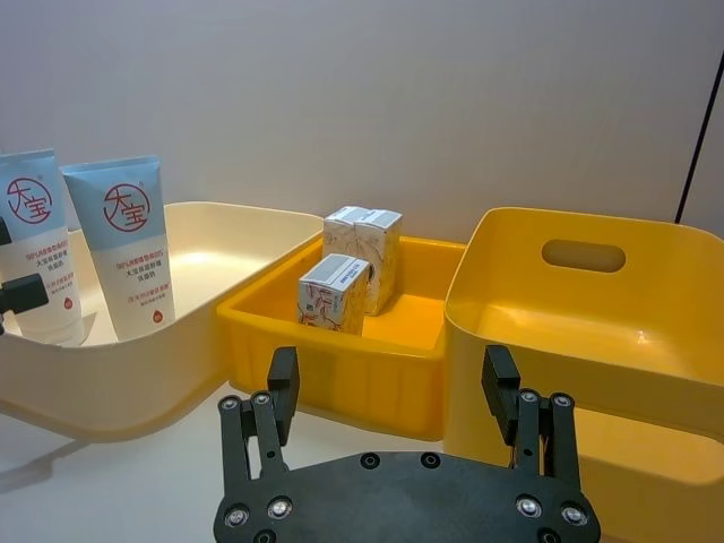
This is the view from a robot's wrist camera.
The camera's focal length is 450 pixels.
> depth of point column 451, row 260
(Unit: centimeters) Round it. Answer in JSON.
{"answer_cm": 50}
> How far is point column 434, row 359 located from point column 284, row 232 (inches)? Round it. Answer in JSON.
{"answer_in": 14}
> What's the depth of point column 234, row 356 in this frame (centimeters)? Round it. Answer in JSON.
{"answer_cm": 35}
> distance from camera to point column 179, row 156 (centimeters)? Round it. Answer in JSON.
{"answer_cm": 61}
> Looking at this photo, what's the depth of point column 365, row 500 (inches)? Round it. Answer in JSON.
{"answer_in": 4}
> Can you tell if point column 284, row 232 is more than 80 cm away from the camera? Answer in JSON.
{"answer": false}
